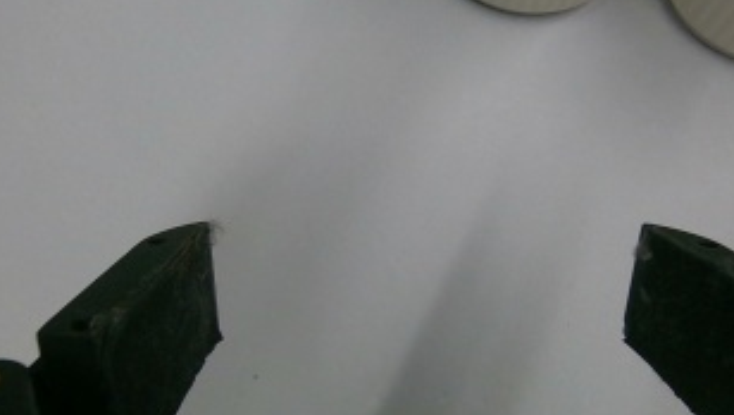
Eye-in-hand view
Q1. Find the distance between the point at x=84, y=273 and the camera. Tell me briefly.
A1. From the viewpoint of this photo, the point at x=84, y=273 is 18.4 centimeters away.

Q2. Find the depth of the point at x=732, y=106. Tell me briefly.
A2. The point at x=732, y=106 lies at roughly 20.5 centimeters from the camera.

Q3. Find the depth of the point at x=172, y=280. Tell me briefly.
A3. The estimated depth of the point at x=172, y=280 from the camera is 8.0 centimeters.

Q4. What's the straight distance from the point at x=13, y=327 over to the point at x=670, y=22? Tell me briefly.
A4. The Euclidean distance from the point at x=13, y=327 to the point at x=670, y=22 measures 28.2 centimeters.

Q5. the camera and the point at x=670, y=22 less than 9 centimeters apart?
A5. No

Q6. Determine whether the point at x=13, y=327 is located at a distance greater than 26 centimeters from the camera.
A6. No

